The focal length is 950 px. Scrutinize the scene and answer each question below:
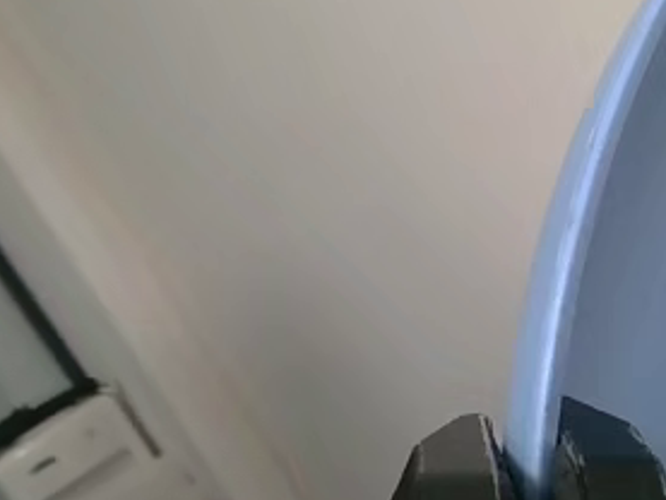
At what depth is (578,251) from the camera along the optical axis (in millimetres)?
84

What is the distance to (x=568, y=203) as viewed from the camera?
8.6 centimetres

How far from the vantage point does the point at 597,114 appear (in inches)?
3.44

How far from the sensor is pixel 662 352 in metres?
0.11
